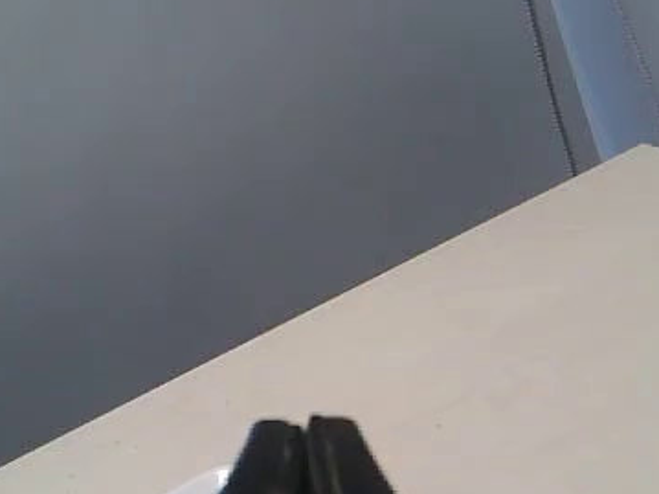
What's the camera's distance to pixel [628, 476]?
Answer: around 419 mm
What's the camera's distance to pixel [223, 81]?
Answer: around 904 mm
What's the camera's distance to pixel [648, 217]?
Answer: around 621 mm
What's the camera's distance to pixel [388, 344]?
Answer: around 616 mm
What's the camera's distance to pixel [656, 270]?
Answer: around 561 mm
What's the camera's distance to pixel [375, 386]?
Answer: around 575 mm
